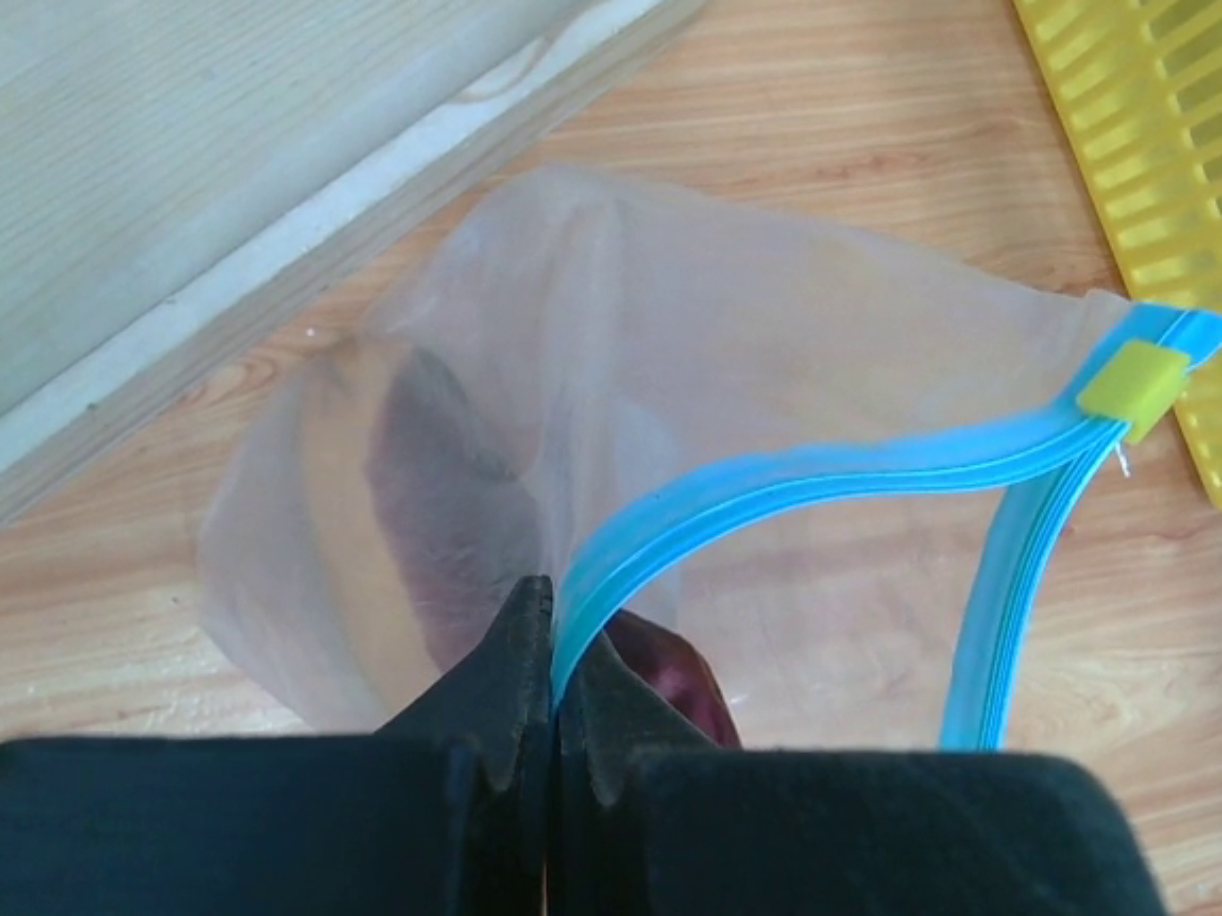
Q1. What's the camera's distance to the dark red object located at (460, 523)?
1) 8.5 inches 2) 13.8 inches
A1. 2

